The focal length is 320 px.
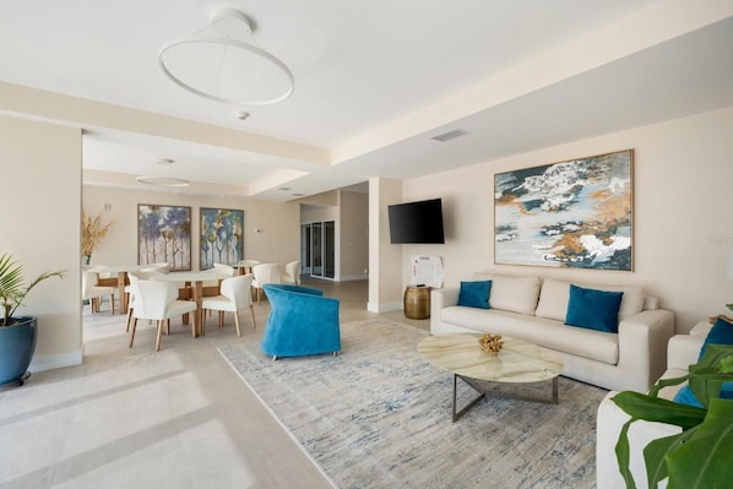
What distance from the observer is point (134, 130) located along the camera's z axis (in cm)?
324

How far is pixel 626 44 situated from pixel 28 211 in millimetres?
5016

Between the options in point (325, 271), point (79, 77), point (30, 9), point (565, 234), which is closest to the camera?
point (30, 9)

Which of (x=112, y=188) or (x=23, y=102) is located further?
(x=112, y=188)

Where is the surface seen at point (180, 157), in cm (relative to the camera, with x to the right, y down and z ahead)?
(-294, -138, 494)

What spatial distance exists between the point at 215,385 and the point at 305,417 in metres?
1.06

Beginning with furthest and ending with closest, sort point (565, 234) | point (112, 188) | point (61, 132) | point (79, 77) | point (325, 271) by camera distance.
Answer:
point (325, 271) > point (112, 188) > point (565, 234) > point (61, 132) > point (79, 77)

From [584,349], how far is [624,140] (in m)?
2.26

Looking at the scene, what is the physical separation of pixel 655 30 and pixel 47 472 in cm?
431

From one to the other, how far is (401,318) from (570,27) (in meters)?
4.29

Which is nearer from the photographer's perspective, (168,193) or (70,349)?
(70,349)

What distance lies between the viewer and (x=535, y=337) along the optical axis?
3251 mm

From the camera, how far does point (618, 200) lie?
3.43 m

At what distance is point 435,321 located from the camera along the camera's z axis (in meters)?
4.24

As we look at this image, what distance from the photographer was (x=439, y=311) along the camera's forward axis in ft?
13.6

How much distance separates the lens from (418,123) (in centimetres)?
334

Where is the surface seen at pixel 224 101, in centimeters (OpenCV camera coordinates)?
(-102, -104, 226)

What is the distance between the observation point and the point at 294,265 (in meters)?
6.74

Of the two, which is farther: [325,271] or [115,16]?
[325,271]

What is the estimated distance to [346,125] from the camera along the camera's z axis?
3.74 metres

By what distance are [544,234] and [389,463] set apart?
3.31 meters

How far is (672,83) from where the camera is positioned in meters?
2.36

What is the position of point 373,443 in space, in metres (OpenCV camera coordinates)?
(0.04, 1.29, 2.07)
